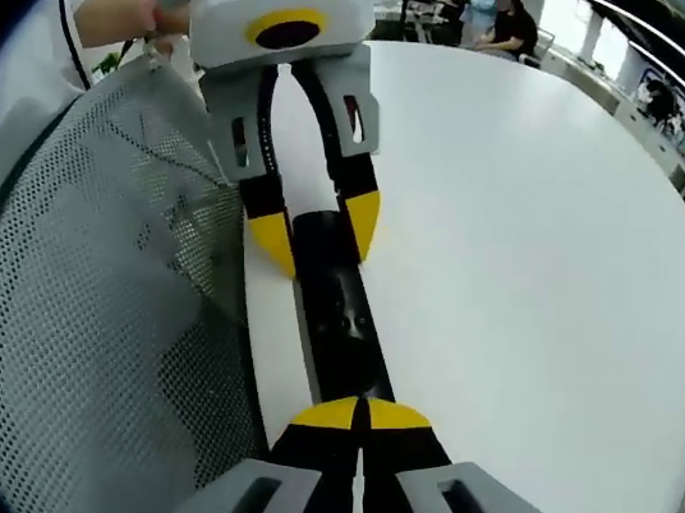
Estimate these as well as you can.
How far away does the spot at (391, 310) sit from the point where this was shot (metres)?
approximately 0.164 metres
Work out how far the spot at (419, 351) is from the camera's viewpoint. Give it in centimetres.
approximately 14.9 centimetres
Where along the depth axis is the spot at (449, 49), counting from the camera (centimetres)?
approximately 55.9 centimetres
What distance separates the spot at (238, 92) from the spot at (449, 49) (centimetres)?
approximately 76.7 centimetres
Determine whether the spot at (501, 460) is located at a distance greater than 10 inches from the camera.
no
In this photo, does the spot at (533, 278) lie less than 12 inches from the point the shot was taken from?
yes
